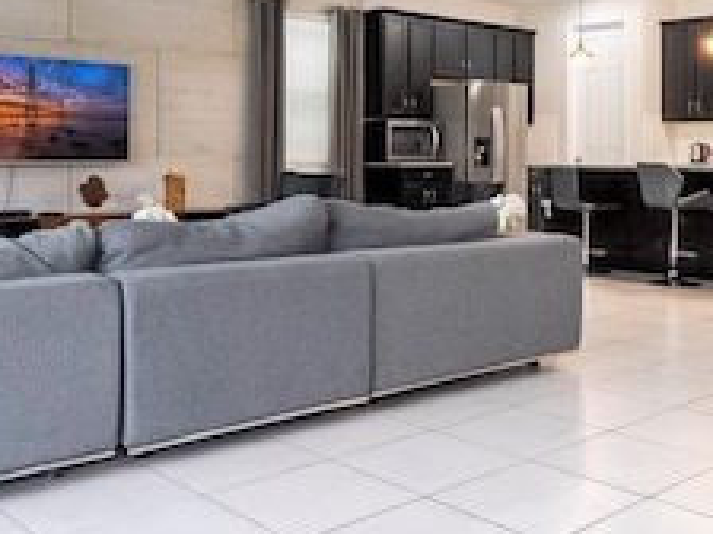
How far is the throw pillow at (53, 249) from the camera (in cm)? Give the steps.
Edges: (17, 241), (98, 241)
Actual span ≈ 27.0 cm
Span in the image = 98 − 17 = 81 px
Focal length ≈ 950 px
Distance from the camera = focal length × actual span ÷ span in the image = 950 × 27.0 ÷ 81 = 316.7 cm
